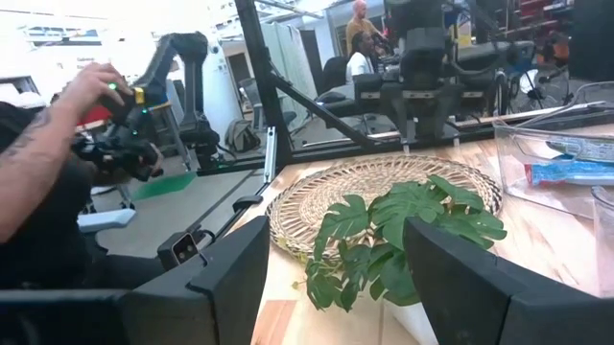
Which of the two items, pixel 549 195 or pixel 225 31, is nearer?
pixel 549 195

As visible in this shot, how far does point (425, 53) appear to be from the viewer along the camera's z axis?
0.411m

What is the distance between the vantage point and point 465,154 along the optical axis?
631 mm

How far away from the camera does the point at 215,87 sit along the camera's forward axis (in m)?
4.799

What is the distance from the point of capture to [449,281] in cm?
7.8

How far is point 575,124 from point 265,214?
657 millimetres

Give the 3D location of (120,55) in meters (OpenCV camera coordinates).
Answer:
(-2.520, -1.601, 4.151)

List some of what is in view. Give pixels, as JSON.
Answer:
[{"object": "potted plant", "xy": [398, 230]}]

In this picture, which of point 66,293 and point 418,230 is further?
point 418,230

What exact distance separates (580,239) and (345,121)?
1.792ft

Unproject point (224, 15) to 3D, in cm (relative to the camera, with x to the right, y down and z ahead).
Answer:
(-127.6, -239.6, 469.0)

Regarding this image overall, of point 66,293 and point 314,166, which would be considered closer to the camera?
point 66,293

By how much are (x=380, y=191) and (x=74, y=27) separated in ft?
15.947

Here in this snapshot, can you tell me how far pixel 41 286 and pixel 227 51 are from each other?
4881 mm

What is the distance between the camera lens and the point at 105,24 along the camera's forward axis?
401.8 cm

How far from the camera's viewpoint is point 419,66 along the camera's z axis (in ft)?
1.386

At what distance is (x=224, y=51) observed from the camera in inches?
188.78

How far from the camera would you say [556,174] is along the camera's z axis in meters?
0.436
